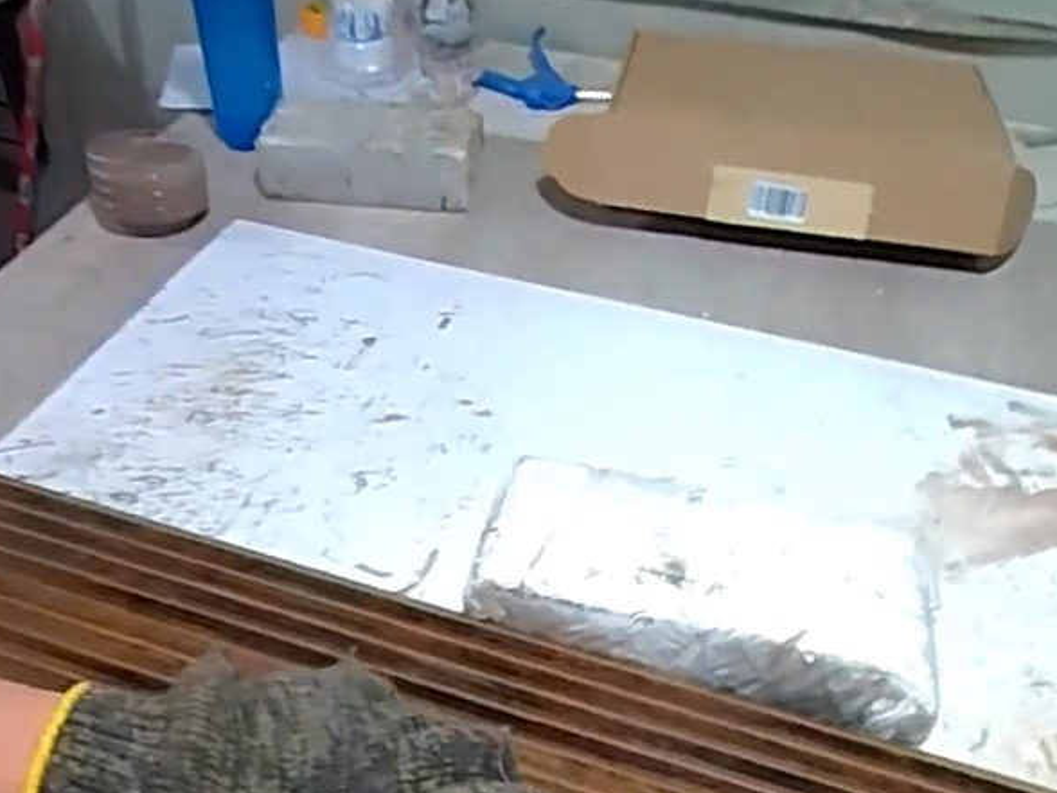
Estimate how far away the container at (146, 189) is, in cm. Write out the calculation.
Opposite edges: (87, 183), (207, 183)
True size ≈ 11.1 cm
Apparent size = 207 − 87 = 120 px
Focal length ≈ 1070 px
Depth = focal length × true size / apparent size = 1070 × 11.1 / 120 = 99.0 cm
